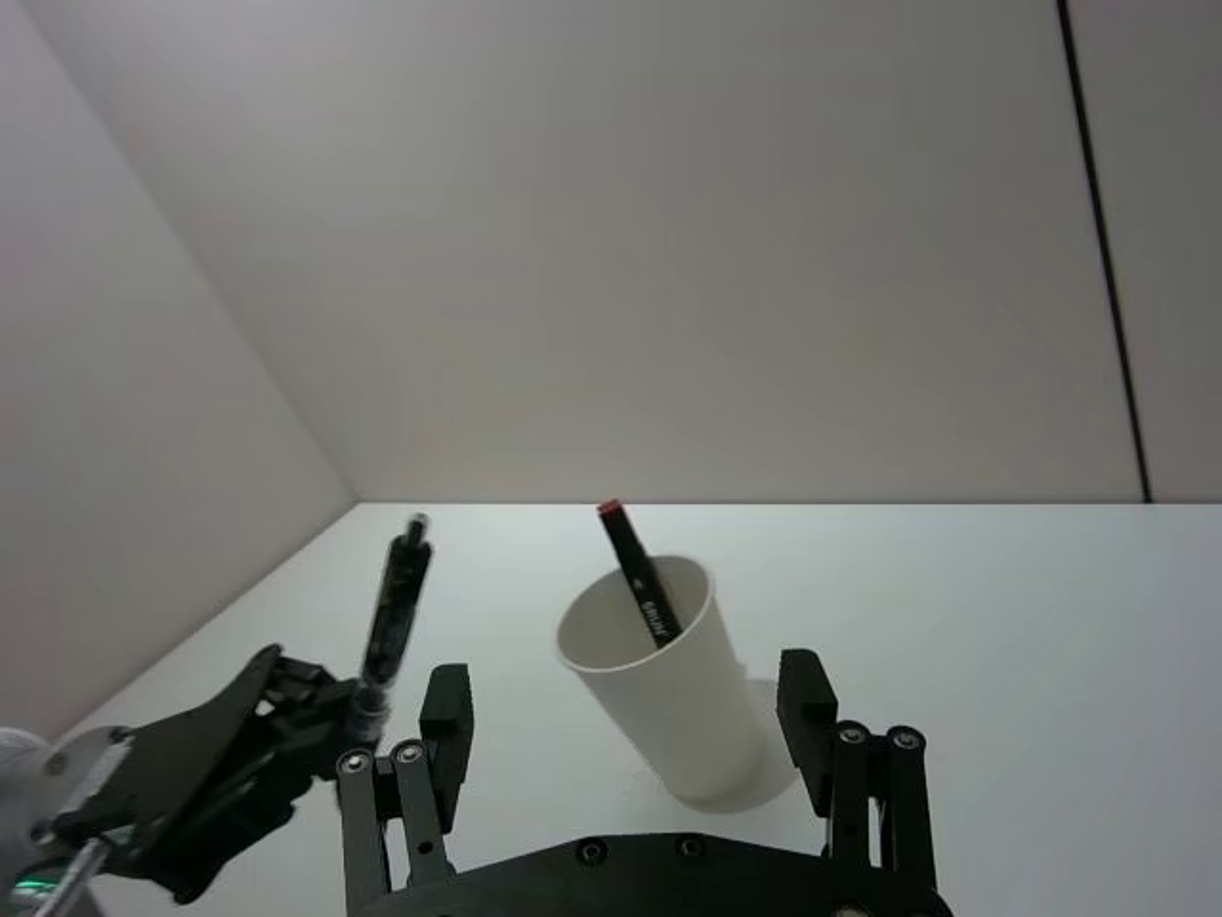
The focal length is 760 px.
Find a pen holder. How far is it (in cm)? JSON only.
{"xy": [676, 698], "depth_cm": 36.0}
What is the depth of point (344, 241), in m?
0.752
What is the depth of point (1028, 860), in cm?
31.7
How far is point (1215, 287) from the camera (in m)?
0.369
